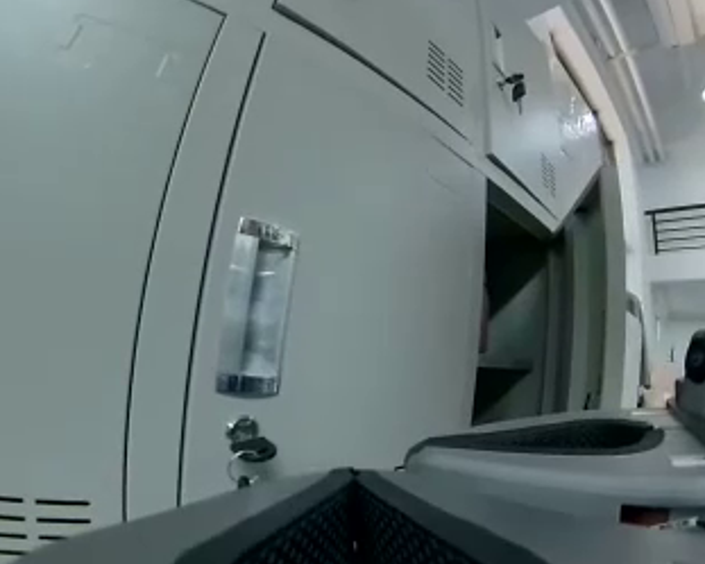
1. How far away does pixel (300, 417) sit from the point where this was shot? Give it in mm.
221 millimeters
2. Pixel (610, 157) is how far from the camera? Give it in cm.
484.5 centimeters
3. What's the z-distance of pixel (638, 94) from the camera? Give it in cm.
399.6 centimeters
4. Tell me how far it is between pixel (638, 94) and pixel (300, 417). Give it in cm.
651.8 centimeters
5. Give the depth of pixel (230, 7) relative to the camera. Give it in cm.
20.9 centimeters
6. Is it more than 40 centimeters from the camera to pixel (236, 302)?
no
